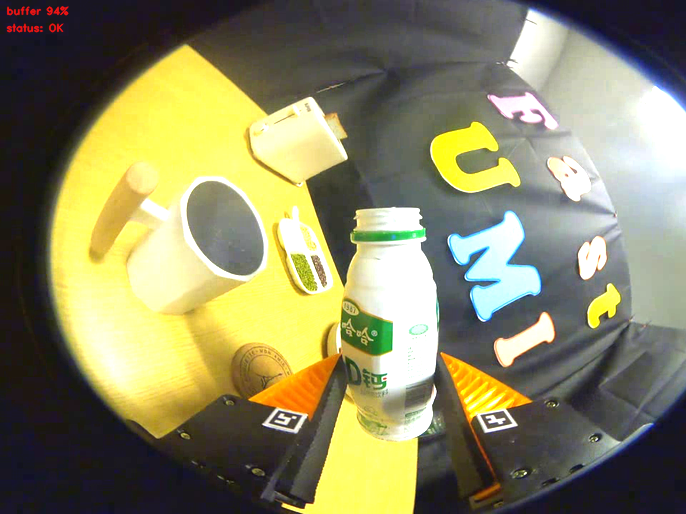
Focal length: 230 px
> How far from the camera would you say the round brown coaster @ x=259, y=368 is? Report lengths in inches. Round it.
9 inches
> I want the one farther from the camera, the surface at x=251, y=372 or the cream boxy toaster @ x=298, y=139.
the cream boxy toaster @ x=298, y=139
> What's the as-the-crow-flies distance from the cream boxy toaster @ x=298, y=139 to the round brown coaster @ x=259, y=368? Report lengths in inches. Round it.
20 inches
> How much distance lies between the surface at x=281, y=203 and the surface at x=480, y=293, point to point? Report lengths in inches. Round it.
28 inches
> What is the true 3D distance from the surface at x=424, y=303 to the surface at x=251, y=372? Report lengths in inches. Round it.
8 inches
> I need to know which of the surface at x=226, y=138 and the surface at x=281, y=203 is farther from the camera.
the surface at x=281, y=203
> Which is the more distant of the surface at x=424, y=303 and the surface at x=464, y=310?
the surface at x=464, y=310
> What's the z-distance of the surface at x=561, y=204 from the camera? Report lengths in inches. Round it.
24 inches
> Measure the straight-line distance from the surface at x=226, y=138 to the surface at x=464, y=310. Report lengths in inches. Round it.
36 inches
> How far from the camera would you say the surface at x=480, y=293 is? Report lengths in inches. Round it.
27 inches
